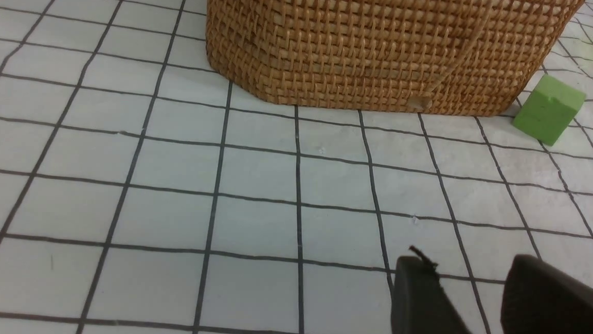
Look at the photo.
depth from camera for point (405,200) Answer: about 27.9 cm
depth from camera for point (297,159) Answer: about 28.4 cm
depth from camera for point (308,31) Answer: about 28.3 cm
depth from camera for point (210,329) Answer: about 19.9 cm
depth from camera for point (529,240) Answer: about 27.8 cm
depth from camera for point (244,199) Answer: about 25.3 cm
